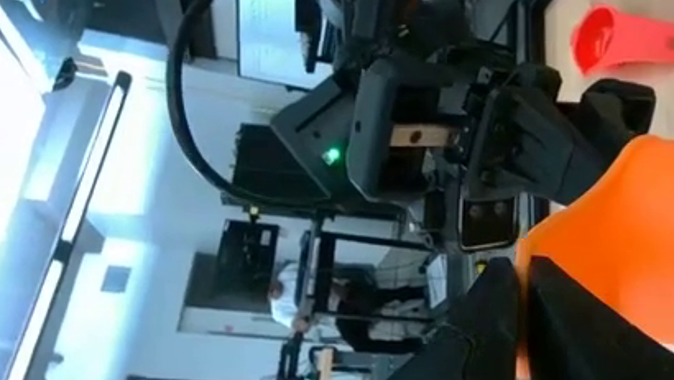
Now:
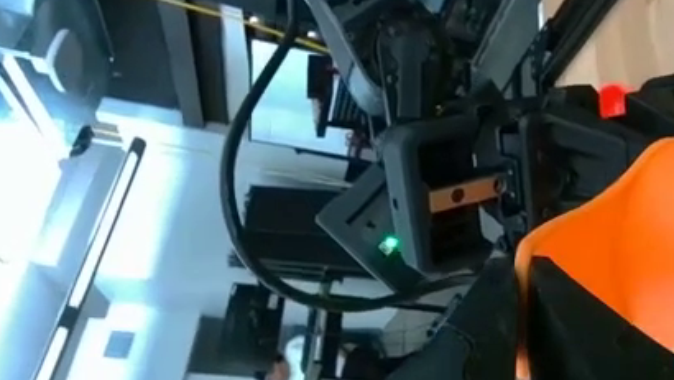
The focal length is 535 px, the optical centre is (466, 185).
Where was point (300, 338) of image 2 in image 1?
[292, 268]
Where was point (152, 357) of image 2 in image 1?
[149, 292]
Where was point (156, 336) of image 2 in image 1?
[153, 271]
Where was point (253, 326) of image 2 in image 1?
[247, 261]
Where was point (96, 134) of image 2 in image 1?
[79, 67]
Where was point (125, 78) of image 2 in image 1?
[107, 8]
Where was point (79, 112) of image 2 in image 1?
[60, 44]
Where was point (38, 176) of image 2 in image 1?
[21, 110]
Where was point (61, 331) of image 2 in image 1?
[56, 265]
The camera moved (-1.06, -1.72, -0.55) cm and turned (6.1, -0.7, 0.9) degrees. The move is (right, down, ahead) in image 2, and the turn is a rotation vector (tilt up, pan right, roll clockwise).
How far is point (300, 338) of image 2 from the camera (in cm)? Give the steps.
In image 1: (292, 268)
Lens distortion: small
Corrected for the turn = (292, 268) rotated by (-6.1, 0.7, -0.9) degrees = (297, 330)
Shift in y = 330 - 338 = -8 px, too small to triangulate
Depth: about 372.7 cm
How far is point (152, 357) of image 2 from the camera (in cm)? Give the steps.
In image 1: (149, 292)
Lens distortion: small
Corrected for the turn = (149, 292) rotated by (-6.1, 0.7, -0.9) degrees = (151, 357)
Shift in x = 151 - 152 = -1 px, too small to triangulate
Depth: about 408.5 cm
